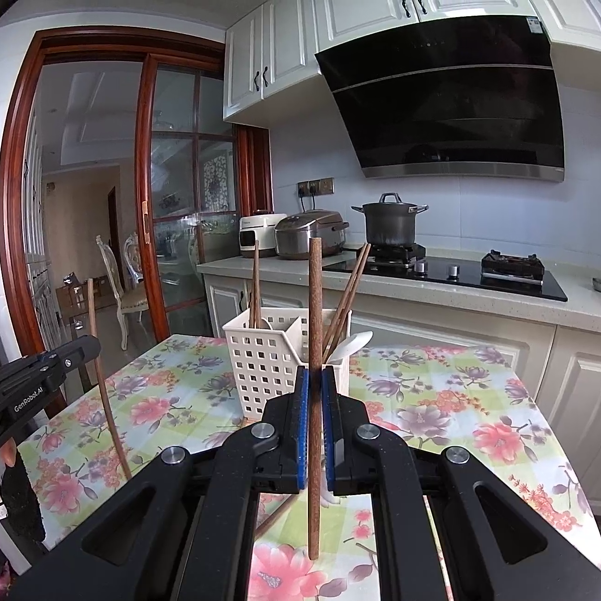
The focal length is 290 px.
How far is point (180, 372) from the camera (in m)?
0.519
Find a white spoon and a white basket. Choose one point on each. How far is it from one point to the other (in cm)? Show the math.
White spoon: at (354, 343), depth: about 32.8 cm
White basket: at (266, 358), depth: about 33.8 cm
Offset in the image plane: about 10.5 cm
Depth offset = 33.8 - 32.8 = 1.0 cm
Straight-line distance = sqrt(offset in the image plane^2 + depth offset^2) = sqrt(10.5^2 + 1.0^2) = 10.5 cm
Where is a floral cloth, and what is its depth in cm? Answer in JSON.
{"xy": [439, 397], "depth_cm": 40.6}
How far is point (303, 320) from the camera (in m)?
0.398
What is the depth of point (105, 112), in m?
2.328
